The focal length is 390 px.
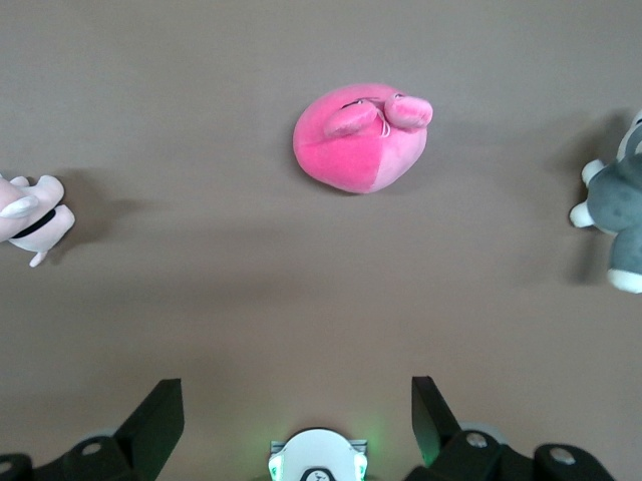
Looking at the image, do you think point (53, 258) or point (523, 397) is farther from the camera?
point (523, 397)

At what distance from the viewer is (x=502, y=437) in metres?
0.76

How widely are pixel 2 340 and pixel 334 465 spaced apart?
2.069 feet

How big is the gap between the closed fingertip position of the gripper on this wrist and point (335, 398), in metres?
0.61

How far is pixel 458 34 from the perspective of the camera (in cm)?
59.9

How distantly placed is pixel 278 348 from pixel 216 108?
1.391 feet

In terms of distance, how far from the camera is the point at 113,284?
67.1cm

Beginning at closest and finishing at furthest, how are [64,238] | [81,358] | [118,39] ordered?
1. [118,39]
2. [64,238]
3. [81,358]

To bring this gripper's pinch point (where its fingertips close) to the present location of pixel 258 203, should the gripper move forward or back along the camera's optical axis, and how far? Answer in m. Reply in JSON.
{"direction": "forward", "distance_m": 0.484}

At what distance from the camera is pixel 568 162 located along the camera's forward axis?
64.6cm

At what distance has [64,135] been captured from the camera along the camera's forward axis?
616 mm

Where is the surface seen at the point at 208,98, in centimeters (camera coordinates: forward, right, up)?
(61.0, -18.2, 22.6)

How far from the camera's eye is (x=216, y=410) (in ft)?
2.39

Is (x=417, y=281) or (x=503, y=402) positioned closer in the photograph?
(x=417, y=281)

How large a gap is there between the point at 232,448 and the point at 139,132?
23.71 inches

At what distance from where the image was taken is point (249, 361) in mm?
709

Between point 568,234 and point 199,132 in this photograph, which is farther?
point 568,234

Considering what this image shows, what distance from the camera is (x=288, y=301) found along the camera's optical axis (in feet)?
2.25

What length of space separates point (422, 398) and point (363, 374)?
62.0cm

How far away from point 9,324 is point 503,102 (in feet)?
3.04

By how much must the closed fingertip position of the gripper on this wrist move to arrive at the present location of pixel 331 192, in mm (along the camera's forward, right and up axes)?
(483, 24, 142)

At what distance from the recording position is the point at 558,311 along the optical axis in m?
0.70

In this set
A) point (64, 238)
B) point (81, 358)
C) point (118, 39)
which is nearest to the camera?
point (118, 39)

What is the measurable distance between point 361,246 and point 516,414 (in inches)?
18.01

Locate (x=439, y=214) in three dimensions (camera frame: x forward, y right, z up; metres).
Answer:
(0.659, 0.198, 0.046)

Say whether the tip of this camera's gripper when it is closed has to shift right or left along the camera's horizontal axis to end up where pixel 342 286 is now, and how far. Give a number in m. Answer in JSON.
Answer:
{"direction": "right", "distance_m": 0.044}

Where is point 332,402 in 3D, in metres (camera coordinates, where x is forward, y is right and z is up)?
(0.731, 0.017, -0.303)
